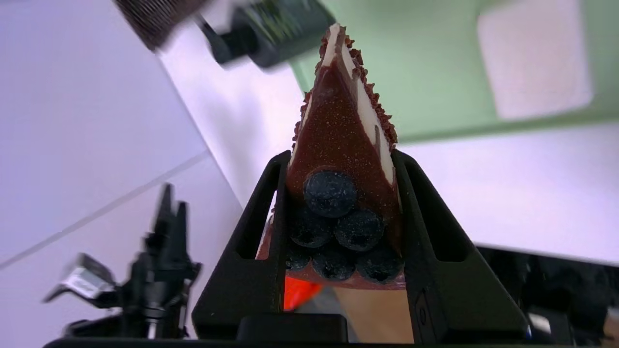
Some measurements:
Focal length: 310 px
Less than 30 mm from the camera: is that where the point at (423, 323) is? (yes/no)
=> No.
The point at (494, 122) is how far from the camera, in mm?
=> The camera is 286 mm from the point at (494, 122).
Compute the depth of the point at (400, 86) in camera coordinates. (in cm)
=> Roughly 33.4 cm.
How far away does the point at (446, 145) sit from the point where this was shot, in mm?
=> 332 mm from the camera.
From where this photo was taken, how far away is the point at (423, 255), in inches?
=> Around 3.1 in.
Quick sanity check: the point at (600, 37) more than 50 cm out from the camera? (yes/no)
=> No.
